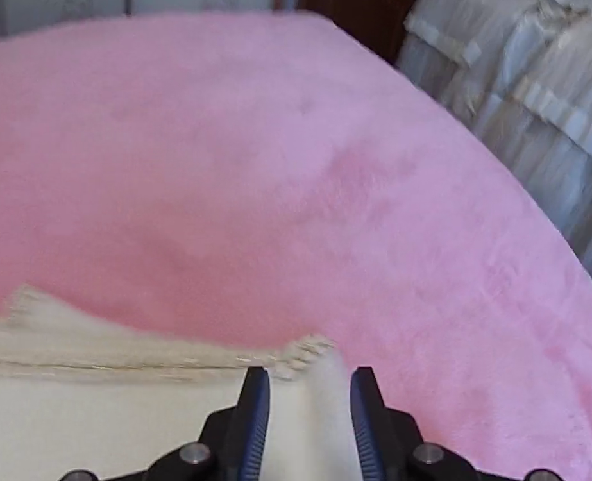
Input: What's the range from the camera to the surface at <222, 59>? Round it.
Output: 66 centimeters
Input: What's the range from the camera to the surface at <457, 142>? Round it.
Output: 47 centimeters
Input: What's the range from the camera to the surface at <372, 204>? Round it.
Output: 35 centimeters
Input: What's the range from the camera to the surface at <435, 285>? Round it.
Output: 28 centimeters
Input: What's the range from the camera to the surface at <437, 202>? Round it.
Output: 36 centimeters
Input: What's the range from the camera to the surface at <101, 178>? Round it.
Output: 34 centimeters
